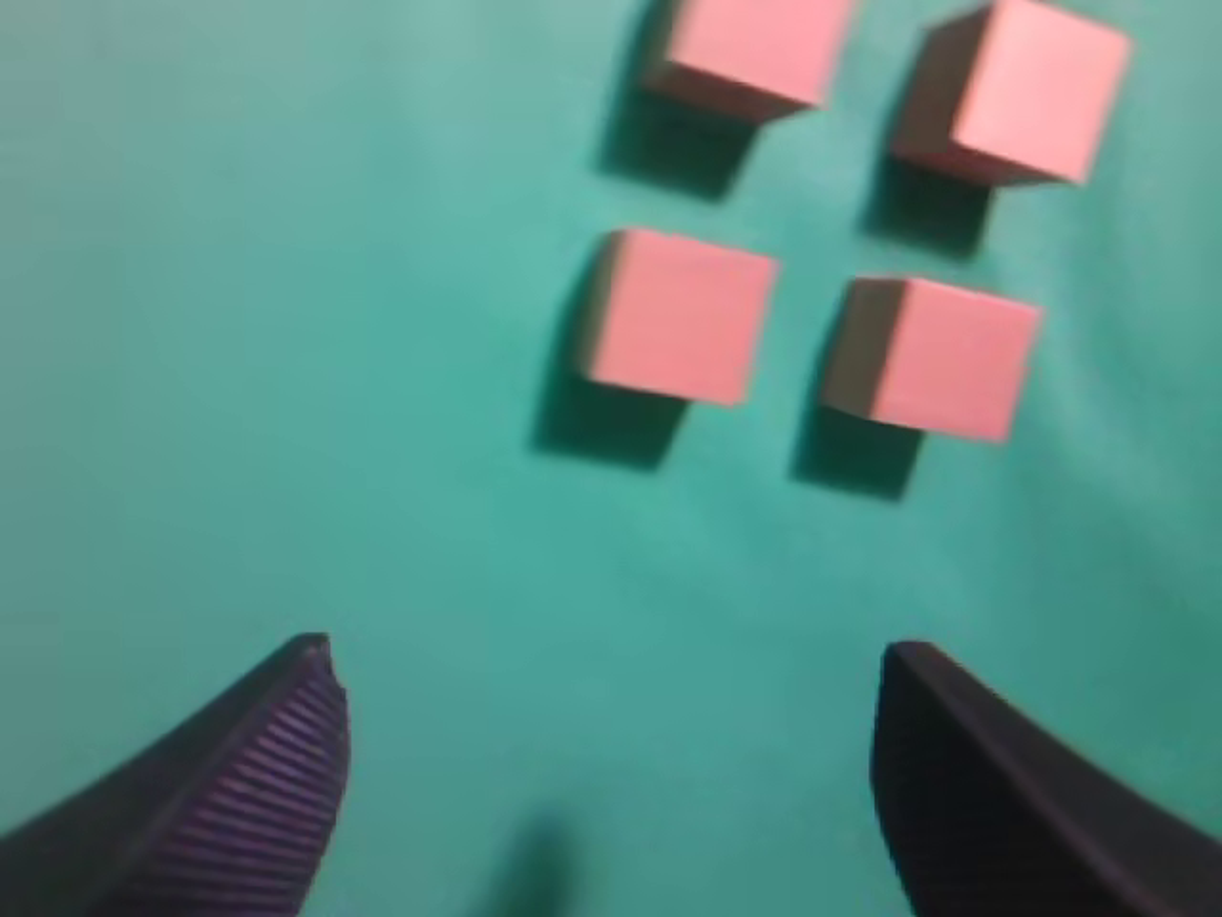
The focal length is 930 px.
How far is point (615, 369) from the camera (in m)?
0.178
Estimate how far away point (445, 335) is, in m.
0.200
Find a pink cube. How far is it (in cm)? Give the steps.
Location: (930, 354)
Endpoints: (839, 334), (1022, 380)
Apparent size = √((1022 − 839)² + (380 − 334)²) = 189 px
Real size ≈ 3.8 cm
Depth = focal length × real size / apparent size = 930 × 3.8 / 189 = 18.7 cm
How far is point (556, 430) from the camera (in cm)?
20.6
